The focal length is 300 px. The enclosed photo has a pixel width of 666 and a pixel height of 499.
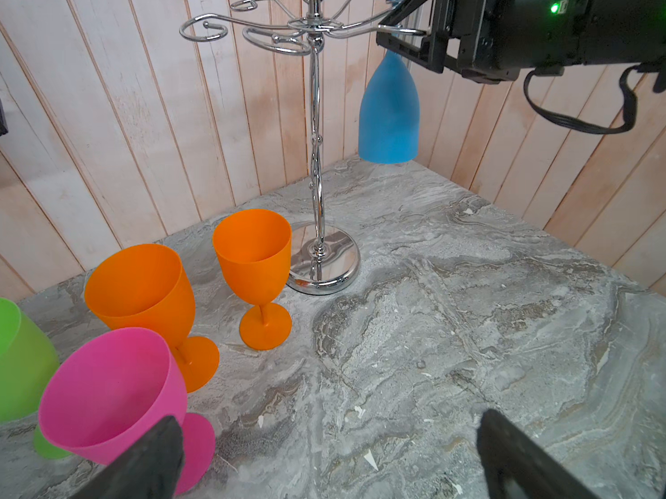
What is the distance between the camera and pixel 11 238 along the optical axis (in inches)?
16.98

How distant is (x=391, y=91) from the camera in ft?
1.211

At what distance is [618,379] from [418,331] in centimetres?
27.0

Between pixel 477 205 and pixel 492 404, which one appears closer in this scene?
pixel 492 404

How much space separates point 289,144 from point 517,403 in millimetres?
605

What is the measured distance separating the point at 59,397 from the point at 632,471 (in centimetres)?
56.4

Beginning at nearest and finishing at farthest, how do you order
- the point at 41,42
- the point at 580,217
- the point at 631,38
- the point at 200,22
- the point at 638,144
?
the point at 631,38, the point at 41,42, the point at 200,22, the point at 638,144, the point at 580,217

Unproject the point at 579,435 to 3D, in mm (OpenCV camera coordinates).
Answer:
(295, 208, 360)

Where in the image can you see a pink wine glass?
(117, 389)

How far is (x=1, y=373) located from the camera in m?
0.225

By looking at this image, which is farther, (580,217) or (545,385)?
(580,217)

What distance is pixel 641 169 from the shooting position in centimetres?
53.7

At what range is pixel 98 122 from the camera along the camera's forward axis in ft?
1.446

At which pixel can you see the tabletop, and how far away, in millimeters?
[466, 328], 455 millimeters

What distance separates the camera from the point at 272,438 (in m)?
0.340

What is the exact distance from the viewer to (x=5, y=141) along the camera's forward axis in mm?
385

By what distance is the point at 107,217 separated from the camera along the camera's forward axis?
0.505 metres

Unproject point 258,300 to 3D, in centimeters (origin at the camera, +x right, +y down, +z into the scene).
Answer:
(-8.8, 5.7, 35.3)

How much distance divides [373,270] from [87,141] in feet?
1.558
